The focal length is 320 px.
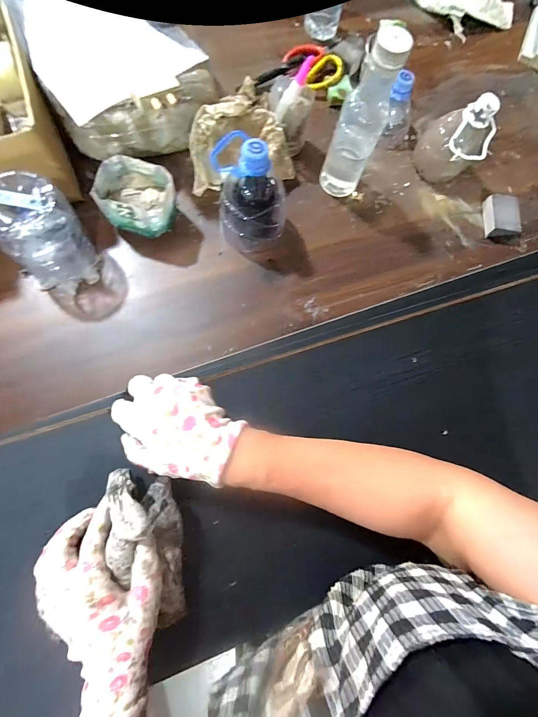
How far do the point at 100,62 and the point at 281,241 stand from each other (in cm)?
33.2

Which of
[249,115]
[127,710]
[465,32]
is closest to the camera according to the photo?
[127,710]

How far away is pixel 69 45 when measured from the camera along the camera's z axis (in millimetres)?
421

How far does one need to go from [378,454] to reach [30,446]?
445 mm

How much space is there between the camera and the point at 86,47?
42.3 cm

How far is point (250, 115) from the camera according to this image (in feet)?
1.49

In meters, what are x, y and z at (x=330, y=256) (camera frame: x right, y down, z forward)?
(0.100, -0.165, 0.511)

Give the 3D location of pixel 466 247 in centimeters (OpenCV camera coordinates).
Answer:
(33.7, -19.0, 54.0)

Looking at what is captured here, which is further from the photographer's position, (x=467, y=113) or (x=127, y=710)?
(x=467, y=113)

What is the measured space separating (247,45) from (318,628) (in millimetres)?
842

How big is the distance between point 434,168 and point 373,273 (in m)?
0.21

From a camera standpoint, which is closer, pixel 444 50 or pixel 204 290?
pixel 204 290

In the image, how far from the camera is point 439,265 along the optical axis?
0.53 m

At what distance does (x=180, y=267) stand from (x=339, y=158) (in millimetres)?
299

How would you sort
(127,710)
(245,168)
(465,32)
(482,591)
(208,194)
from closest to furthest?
(482,591) < (127,710) < (245,168) < (208,194) < (465,32)

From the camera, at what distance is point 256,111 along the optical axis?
45.4 centimetres

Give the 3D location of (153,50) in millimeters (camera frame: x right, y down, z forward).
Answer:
(-158, -422, 433)

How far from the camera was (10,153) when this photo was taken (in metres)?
0.38

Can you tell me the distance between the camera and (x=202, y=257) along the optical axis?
0.49 m

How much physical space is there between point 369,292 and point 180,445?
1.224 ft

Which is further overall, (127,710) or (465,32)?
(465,32)

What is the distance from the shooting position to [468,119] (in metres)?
0.47

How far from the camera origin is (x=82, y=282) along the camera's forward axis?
0.46 metres
